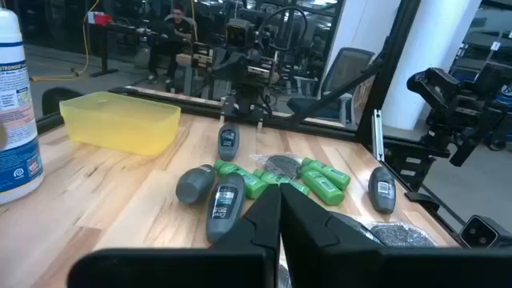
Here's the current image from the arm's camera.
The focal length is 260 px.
Question: In an unaltered print of this photo, which half, left or right, should you tell a friend to check for the bright green mini bottle located at (340, 179)?
Answer: Right.

Question: Would packing the bright green mini bottle located at (340, 179) away shrink the tally of items right of the gripper in the camera's view?
Answer: Yes.

